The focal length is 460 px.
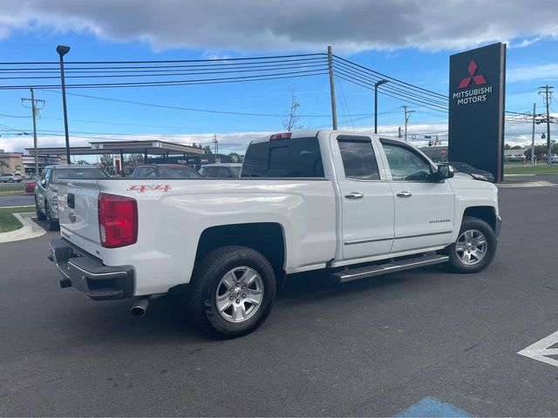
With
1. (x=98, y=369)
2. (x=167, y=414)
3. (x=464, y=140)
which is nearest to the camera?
(x=167, y=414)

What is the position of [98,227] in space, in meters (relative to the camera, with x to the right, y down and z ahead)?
(-1.52, 0.16, 3.89)

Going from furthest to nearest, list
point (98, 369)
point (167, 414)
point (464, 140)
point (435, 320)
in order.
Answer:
point (464, 140)
point (435, 320)
point (98, 369)
point (167, 414)

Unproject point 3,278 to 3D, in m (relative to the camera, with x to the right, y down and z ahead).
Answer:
(-4.02, 1.01, 6.72)

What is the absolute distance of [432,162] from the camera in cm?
619

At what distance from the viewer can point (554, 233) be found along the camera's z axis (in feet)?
33.4

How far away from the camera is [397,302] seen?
17.6ft

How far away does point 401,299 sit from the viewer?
18.1 ft

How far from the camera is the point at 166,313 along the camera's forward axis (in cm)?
509

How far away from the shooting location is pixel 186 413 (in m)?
3.06

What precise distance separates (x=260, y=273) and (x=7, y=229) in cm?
897

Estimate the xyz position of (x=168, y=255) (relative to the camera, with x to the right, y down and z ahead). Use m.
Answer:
(-0.94, 0.40, 3.91)

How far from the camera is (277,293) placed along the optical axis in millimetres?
5801

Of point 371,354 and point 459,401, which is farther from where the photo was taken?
point 371,354

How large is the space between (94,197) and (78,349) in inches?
54.4

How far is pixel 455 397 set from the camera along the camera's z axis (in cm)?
321

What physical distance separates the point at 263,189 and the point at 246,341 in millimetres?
1443

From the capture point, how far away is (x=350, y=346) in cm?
411

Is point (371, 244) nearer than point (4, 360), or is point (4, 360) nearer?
point (4, 360)

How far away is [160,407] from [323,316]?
2201 mm

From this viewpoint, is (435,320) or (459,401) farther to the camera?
(435,320)

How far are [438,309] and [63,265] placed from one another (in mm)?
4005

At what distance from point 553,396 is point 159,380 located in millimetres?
2836
